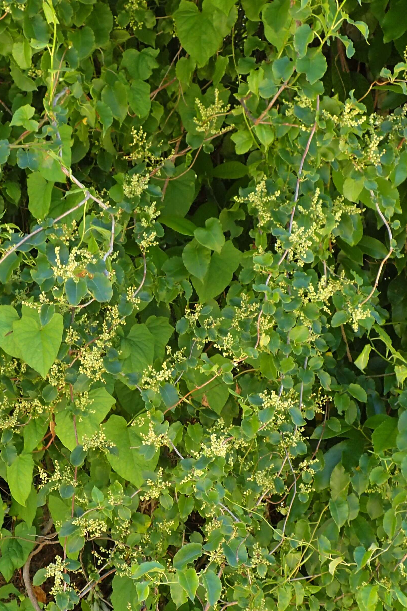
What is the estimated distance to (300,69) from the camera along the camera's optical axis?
1.17 metres

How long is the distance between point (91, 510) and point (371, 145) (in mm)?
755

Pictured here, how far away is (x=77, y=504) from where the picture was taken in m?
1.52

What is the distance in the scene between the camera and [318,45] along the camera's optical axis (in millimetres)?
1548

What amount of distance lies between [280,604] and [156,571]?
0.30 m

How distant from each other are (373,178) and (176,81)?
0.46 metres

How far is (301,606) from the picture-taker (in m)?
1.52

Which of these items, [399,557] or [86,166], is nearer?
[399,557]

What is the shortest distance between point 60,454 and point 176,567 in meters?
0.44

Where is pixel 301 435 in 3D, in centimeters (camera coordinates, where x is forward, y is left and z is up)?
(144, -18, -24)

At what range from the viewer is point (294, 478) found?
1534 millimetres

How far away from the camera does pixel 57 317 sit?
4.03 ft

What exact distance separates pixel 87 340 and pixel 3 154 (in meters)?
0.34

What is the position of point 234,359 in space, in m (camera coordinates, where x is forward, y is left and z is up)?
(1.36, -0.05, -0.09)

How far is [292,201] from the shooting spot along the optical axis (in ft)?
4.25

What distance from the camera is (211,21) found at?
1.39 meters

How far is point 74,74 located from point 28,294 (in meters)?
0.38

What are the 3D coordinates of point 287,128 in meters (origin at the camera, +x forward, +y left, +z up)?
(1.27, -0.13, 0.27)

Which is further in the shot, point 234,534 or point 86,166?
point 86,166

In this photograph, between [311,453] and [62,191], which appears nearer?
[62,191]

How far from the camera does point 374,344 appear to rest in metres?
1.65
